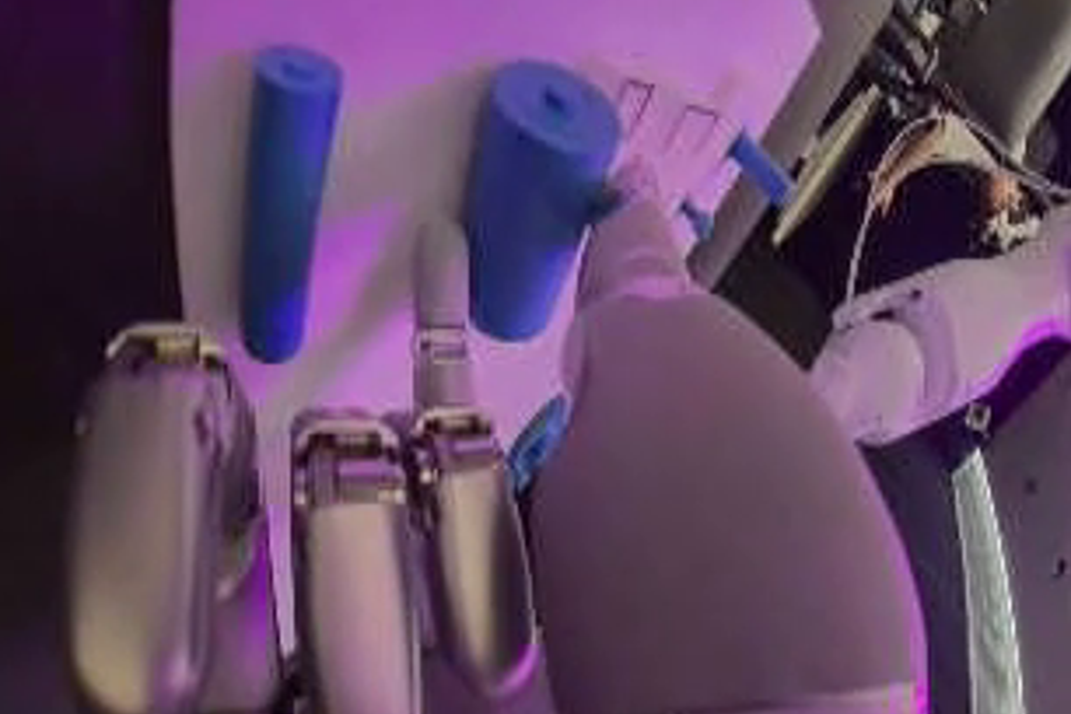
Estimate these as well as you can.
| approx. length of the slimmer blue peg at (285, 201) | 5 cm |
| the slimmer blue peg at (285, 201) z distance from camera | 7 cm |
